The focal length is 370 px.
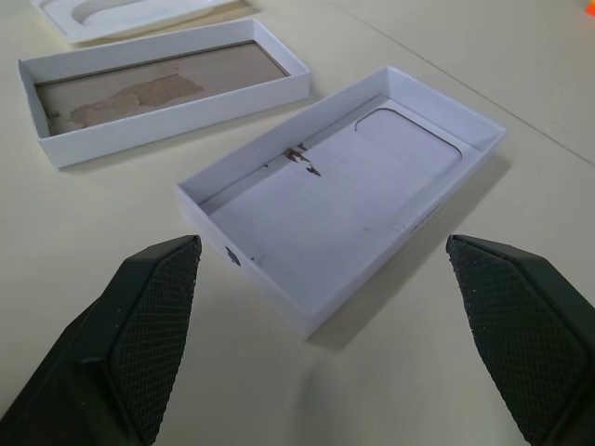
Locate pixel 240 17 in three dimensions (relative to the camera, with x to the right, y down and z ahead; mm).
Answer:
(-49, -191, 340)

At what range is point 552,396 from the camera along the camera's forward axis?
6.2 centimetres

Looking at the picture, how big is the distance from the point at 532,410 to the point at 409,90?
9.05 inches

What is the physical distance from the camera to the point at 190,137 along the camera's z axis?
0.780 ft

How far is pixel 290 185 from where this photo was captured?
0.214 meters

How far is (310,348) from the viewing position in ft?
0.516

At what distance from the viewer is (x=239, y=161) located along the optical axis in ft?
0.692

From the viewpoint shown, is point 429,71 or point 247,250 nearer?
point 247,250

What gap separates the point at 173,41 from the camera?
285mm

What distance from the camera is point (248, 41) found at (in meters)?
0.313

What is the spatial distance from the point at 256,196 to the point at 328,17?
236mm

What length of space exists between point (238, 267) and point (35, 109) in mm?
172

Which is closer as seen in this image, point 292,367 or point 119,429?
point 119,429

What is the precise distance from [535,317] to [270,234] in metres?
0.138

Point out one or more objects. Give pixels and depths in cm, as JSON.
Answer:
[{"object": "lid", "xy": [344, 195], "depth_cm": 21.1}]

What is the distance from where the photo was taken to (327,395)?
0.146 m

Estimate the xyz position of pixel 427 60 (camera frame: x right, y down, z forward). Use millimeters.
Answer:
(114, -137, 309)
